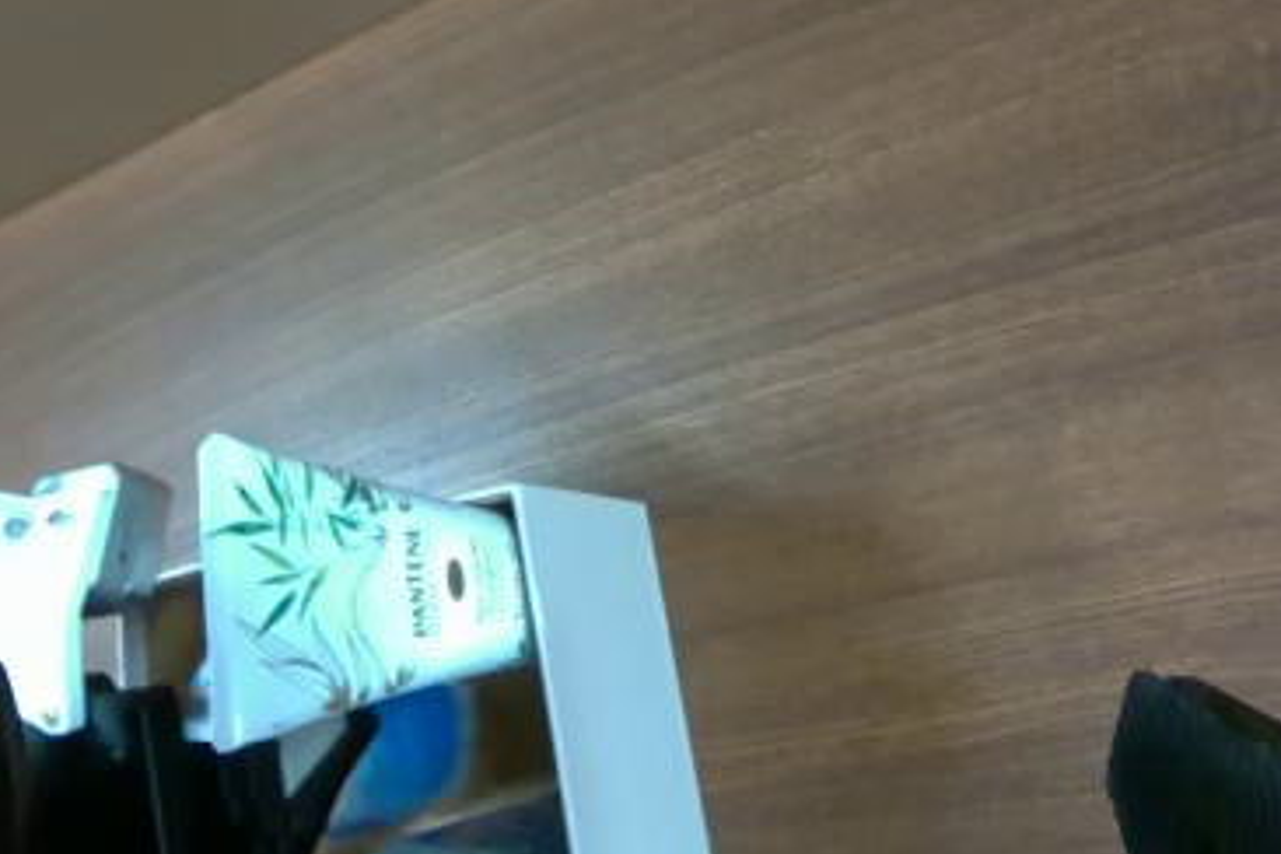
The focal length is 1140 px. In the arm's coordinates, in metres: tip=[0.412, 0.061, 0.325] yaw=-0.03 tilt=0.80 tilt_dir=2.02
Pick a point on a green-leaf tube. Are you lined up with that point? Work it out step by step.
Green-leaf tube: at (327, 596)
Where the gripper would land, going straight down: (1013, 638)
Gap right in the picture ≈ -0.152 m
Gap up in the picture ≈ 0.011 m
Picture right, in the arm's axes = (cos(yaw), sin(yaw)) = (cos(-0.03), sin(-0.03)) = (1.000, -0.030)
Picture up, in the arm's axes = (-sin(yaw), cos(yaw)) = (0.030, 1.000)
Move = gap right * picture right + gap up * picture up = -0.152 * (1.000, -0.030) + 0.011 * (0.030, 1.000) = (-0.152, 0.016) m
New position = tip + move = (0.412, 0.061) + (-0.152, 0.016) = (0.260, 0.077) m
Distance to move = sqrt((-0.152)^2 + 0.016^2) = 0.153 m
Lined up (within 0.02 m)? 0.153 >= 0.02, so no
